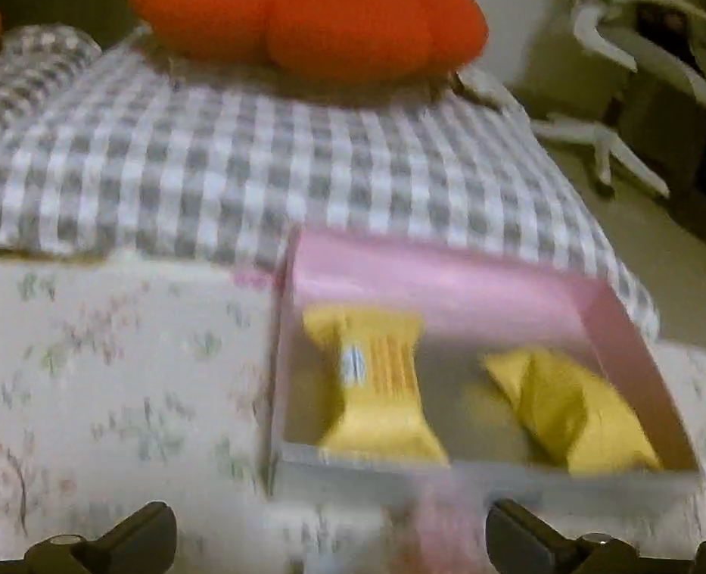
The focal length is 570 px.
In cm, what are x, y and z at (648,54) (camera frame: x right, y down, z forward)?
(83.1, -69.0, 135.5)

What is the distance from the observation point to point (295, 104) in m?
0.490

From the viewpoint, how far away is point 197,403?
0.301 metres

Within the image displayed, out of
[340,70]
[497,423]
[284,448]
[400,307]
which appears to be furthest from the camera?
[340,70]

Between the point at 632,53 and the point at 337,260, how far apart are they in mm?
1445

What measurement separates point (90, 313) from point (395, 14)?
34.0cm

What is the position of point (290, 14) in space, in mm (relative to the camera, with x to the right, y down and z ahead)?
(-48, -224, 423)

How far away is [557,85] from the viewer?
2.120m

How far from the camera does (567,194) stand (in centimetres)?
49.4

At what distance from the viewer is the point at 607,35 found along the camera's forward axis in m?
1.432

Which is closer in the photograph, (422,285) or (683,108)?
(422,285)

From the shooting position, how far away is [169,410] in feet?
0.960

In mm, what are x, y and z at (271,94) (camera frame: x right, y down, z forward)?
(-73, -178, 494)

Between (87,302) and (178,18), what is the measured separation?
262 millimetres

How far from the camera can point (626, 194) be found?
1.702 metres

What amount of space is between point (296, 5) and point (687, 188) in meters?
1.612

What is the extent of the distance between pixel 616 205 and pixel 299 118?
1428 mm

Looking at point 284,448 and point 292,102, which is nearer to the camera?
point 284,448

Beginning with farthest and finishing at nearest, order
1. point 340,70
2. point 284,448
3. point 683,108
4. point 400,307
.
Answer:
point 683,108 → point 340,70 → point 400,307 → point 284,448

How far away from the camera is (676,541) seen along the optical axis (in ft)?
0.940

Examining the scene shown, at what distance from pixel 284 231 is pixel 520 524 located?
31.5 centimetres

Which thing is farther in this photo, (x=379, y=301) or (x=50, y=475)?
(x=379, y=301)

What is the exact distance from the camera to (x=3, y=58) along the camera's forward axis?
53.1 centimetres
